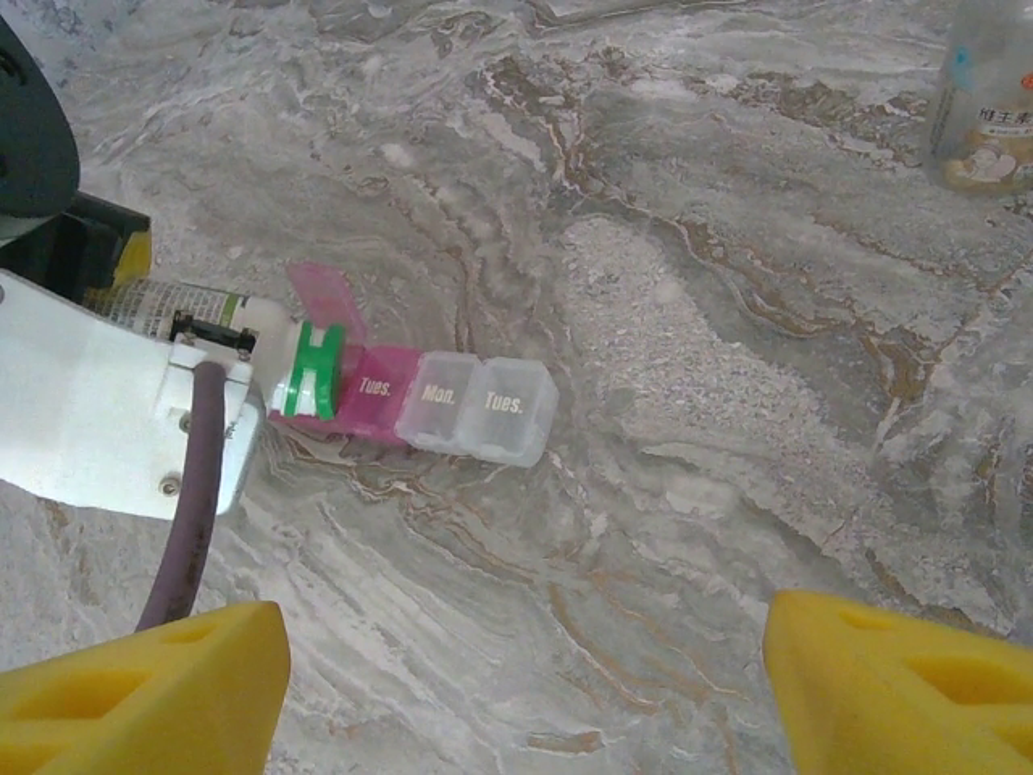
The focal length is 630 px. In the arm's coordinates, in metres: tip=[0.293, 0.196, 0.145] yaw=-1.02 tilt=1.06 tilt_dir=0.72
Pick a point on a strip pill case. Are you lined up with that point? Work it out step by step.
Strip pill case: at (438, 406)
Going straight down, the gripper lands at: (649, 718)
Gap right in the picture ≈ -0.065 m
Gap up in the picture ≈ 0.112 m
Picture right, in the arm's axes = (cos(yaw), sin(yaw)) = (cos(-1.02), sin(-1.02)) = (0.523, -0.852)
Picture up, in the arm's axes = (-sin(yaw), cos(yaw)) = (0.852, 0.523)
Move = gap right × picture right + gap up × picture up = -0.065 × (0.523, -0.852) + 0.112 × (0.852, 0.523) = (0.061, 0.114) m
Target = tip + move = (0.293, 0.196) + (0.061, 0.114) = (0.354, 0.310) m
Length of the move = √(0.061² + 0.114²) = 0.129 m
Lined up (within 0.02 m)? 0.129 ≥ 0.02, so no
